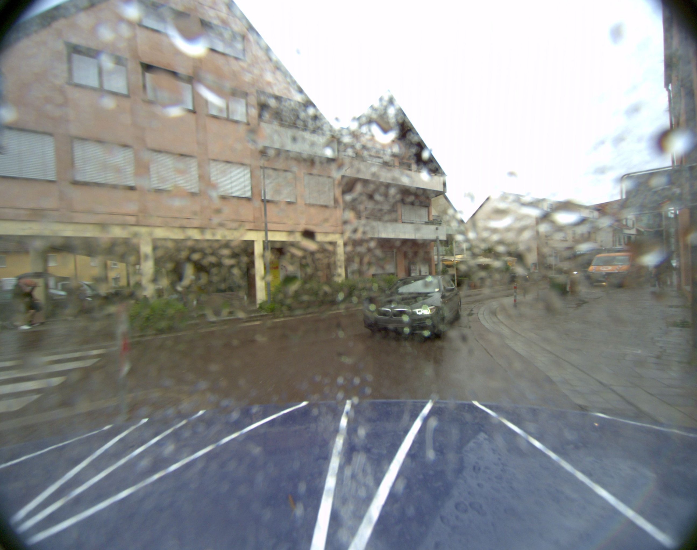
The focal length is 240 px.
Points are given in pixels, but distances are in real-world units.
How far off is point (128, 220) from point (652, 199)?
44.5 ft

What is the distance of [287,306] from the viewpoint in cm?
980

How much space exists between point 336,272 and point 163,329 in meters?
7.51

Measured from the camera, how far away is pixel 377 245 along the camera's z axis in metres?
16.8

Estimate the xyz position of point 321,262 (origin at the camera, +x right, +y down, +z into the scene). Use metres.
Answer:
(-1.74, -0.92, 14.97)

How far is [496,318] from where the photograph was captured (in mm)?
8501

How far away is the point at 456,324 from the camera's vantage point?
25.7ft

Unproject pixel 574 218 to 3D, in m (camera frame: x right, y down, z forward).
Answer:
(25.63, -6.77, 27.92)

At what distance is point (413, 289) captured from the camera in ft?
25.7

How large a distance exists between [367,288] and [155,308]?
838 centimetres

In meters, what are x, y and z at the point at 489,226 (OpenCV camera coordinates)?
(17.92, -6.52, 31.36)

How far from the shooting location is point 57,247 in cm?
943

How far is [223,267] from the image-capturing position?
14.7 meters

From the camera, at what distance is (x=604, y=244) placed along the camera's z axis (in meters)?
36.2

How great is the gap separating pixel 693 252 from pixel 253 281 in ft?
46.1

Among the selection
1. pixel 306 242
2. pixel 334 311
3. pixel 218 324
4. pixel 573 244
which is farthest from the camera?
pixel 573 244

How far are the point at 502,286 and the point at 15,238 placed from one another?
29479 mm

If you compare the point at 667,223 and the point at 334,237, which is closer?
the point at 667,223

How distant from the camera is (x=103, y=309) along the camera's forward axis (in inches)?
456

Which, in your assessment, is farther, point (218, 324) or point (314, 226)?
point (314, 226)

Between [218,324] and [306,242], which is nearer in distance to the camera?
[218,324]

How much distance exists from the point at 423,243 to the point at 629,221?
14.8 meters

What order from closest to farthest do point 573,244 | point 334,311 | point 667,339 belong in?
point 667,339 < point 334,311 < point 573,244
